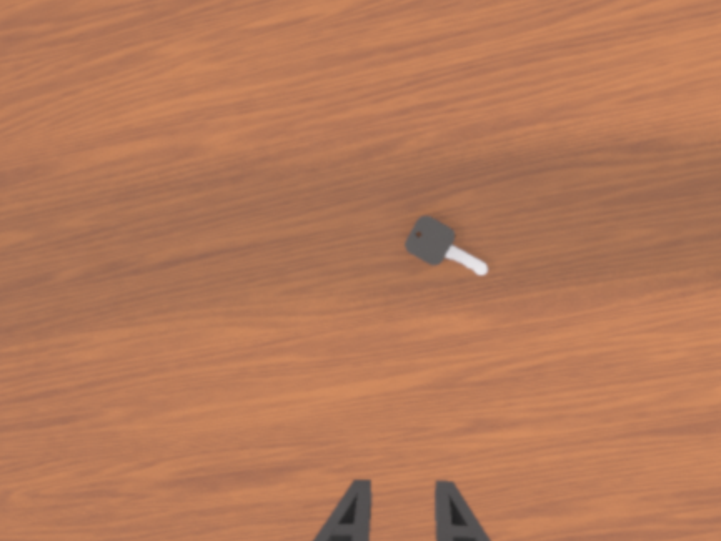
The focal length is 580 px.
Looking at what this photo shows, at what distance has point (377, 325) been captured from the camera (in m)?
0.39

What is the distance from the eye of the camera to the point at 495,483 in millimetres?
399

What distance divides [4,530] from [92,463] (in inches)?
4.03

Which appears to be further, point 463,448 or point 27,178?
point 27,178

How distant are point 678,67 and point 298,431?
0.34m

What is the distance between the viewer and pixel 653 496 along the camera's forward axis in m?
0.38

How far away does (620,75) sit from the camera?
331mm

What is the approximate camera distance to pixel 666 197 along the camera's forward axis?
339 mm

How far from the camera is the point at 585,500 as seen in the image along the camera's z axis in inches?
15.29

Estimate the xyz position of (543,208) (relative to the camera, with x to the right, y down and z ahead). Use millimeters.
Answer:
(116, -39, 356)

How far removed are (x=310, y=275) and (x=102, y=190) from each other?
15.7 centimetres

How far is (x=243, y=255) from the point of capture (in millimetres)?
403

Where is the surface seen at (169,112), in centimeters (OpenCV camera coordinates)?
(-12.7, -10.6, 39.4)

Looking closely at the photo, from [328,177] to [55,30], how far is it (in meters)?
0.21

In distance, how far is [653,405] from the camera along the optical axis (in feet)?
1.20
